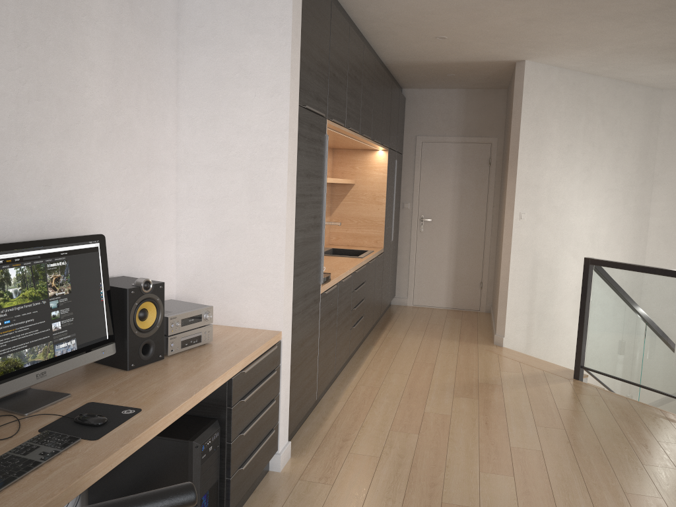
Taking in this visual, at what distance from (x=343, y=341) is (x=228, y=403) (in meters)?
2.15

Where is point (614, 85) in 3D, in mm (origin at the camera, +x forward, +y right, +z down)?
(6083, 2871, -1746)

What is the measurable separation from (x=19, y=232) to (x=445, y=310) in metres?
5.84

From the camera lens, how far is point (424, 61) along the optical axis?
5598mm

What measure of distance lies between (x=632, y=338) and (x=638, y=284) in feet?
1.35

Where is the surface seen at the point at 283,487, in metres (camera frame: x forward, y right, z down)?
(2.91, -0.27, 1.16)

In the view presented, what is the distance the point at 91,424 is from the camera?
5.76 feet

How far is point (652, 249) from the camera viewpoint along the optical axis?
6.74 meters

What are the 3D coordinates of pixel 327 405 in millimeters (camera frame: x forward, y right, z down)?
(4012, -75, 1038)

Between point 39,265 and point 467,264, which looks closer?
point 39,265

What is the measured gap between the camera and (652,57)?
5.05 metres

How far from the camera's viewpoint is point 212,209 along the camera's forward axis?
300 centimetres

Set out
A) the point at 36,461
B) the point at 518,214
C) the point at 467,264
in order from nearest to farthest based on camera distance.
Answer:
1. the point at 36,461
2. the point at 518,214
3. the point at 467,264

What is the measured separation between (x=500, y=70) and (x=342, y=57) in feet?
8.71

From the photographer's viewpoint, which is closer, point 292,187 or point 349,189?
point 292,187

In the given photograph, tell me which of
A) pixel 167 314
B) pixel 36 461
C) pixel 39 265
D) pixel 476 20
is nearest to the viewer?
pixel 36 461

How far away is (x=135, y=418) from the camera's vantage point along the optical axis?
1837mm

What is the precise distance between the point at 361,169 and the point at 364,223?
1.88 ft

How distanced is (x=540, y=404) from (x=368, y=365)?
142 cm

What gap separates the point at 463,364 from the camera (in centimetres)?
505

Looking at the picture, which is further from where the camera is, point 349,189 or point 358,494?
point 349,189

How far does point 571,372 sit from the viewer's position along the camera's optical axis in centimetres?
495

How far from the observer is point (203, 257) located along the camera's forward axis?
3.04 metres
